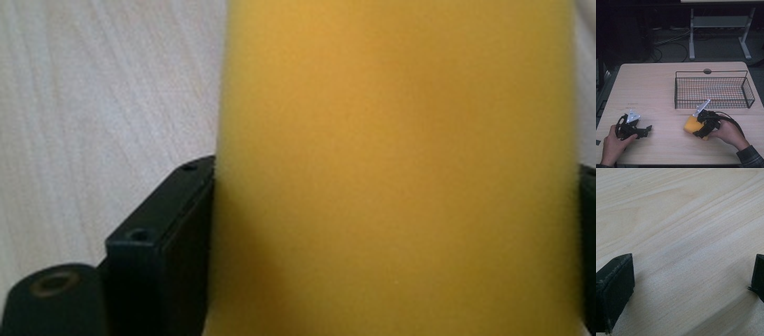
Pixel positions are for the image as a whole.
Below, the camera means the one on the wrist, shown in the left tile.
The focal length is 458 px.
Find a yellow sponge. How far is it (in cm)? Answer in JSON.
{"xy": [397, 158], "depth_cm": 8.3}
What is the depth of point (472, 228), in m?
0.08
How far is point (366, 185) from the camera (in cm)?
8.2
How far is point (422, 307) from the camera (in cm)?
8.0
